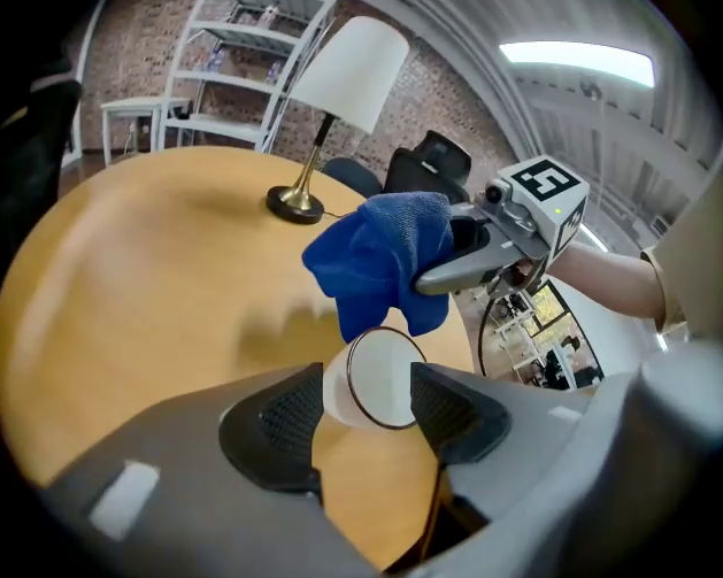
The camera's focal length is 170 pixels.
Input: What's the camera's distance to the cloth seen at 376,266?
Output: 14.3 cm
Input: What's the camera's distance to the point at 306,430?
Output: 7.2 cm
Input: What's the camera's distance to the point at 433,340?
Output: 32.3 cm
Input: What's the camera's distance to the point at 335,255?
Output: 15.3 cm
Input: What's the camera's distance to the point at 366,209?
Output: 12.5 cm
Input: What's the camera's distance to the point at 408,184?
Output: 85.7 cm
